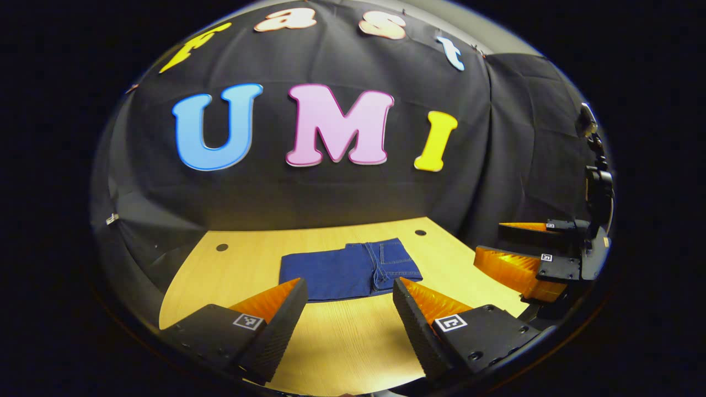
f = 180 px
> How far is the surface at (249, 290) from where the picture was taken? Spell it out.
thirty-seven centimetres
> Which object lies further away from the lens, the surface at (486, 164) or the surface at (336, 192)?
the surface at (486, 164)
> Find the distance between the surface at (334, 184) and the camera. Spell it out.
sixty-three centimetres
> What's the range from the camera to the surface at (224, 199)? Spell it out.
fifty-three centimetres
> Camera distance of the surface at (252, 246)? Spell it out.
fifty-seven centimetres
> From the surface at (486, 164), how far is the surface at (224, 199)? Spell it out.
one hundred twenty-six centimetres
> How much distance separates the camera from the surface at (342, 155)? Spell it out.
fifty-eight centimetres
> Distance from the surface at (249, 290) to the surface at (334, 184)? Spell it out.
forty-nine centimetres
